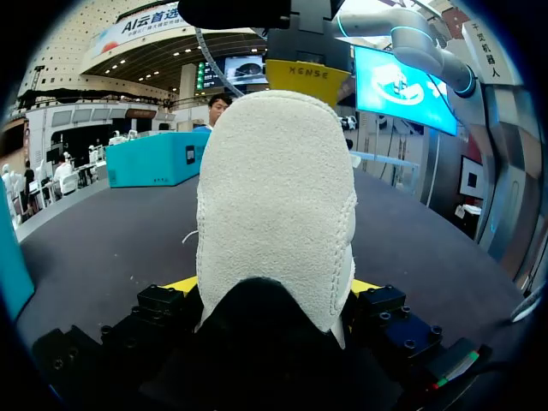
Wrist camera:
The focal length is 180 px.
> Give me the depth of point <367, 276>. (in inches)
5.6 in
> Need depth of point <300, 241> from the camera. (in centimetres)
6.0 cm
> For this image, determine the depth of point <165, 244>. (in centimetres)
18.1 cm
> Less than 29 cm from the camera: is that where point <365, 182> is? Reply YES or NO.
NO
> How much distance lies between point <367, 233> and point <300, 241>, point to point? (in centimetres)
20.1 cm
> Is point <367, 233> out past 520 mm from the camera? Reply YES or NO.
NO
